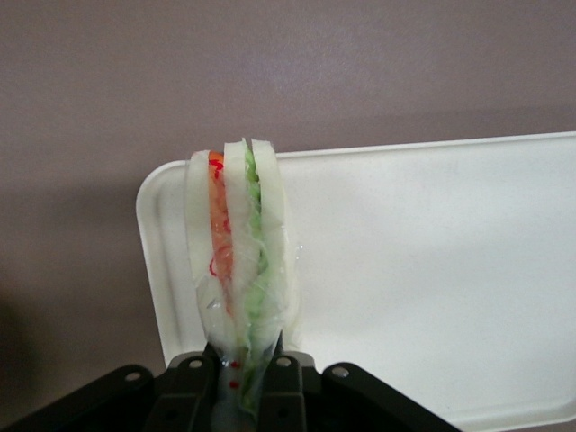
Prompt: Any idea how far the spot at [453, 100] is from the sandwich seen at [238, 270]? In centimeters, please.
Response: 21.2

Prompt: Say the depth of the sandwich seen at [238, 270]. In centimeters, please.
Response: 13.4

Prompt: How far away does the spot at [453, 100] sit from the point where this was shot? In centimeters, please.
Response: 25.3

Prompt: Depth of the spot at [72, 346] from the viewer? In centimeters, please.
Response: 27.0

Prompt: Give the depth of the spot at [234, 150] relative to the camera. In centimeters, please.
Response: 15.3

